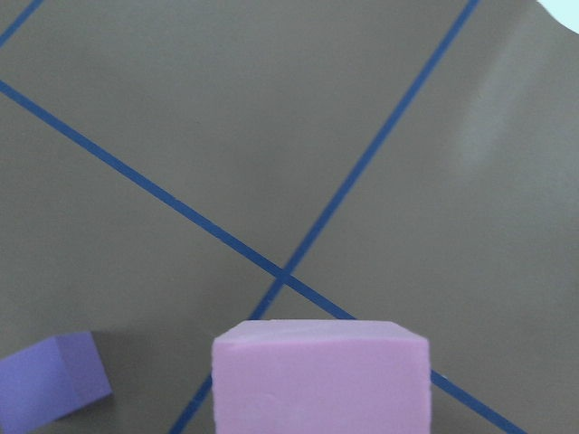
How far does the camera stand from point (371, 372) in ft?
0.368

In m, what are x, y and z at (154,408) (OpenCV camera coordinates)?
(-0.121, 0.170, 0.376)

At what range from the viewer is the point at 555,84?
44.3cm

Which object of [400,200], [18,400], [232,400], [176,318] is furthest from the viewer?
[400,200]

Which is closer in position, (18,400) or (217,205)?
(18,400)

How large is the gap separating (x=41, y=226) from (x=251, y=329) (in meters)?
0.365

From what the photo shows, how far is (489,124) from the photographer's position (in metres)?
0.433

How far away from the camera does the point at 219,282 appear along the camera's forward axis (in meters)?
0.399

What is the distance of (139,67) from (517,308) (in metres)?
0.450

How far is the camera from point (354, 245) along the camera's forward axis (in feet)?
1.338

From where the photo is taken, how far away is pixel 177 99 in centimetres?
43.7

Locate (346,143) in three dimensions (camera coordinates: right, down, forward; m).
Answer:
(0.059, -0.077, 0.428)

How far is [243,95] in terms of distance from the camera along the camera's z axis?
438 mm

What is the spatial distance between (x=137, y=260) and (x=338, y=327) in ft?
1.049

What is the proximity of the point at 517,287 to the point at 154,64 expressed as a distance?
43.0 cm

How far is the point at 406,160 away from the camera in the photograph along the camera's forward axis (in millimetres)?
425

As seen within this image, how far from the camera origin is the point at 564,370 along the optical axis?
0.386 metres

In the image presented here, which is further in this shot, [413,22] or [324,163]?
[413,22]

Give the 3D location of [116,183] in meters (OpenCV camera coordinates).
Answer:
(-0.172, -0.036, 0.418)

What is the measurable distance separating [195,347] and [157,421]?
0.071 m

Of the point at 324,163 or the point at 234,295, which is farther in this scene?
the point at 324,163

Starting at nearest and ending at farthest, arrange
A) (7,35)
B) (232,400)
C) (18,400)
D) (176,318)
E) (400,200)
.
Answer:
(232,400) → (18,400) → (176,318) → (400,200) → (7,35)

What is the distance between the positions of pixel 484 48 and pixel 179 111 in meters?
0.332
